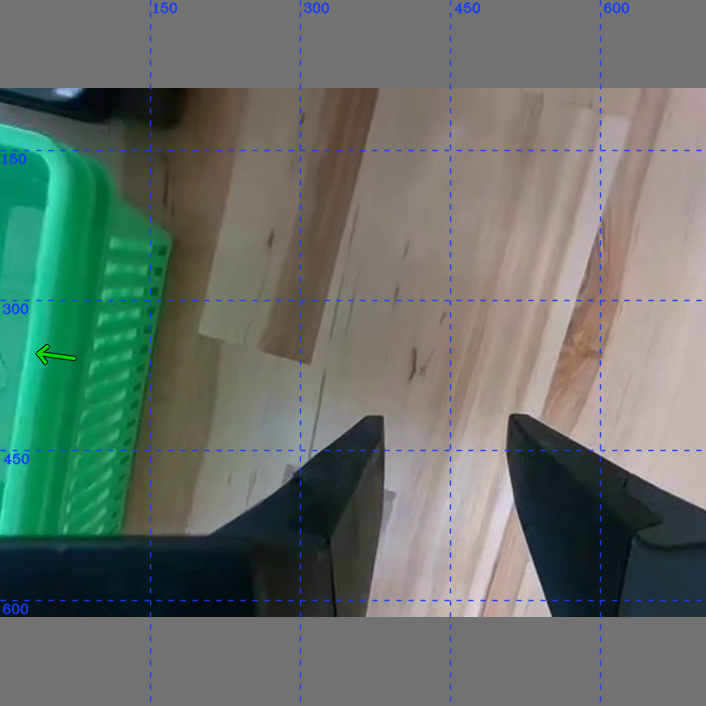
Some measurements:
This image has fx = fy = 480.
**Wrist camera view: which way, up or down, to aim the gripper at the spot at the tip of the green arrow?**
up

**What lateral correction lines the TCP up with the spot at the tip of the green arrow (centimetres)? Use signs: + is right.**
-9.8

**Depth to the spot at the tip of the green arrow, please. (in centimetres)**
11.2

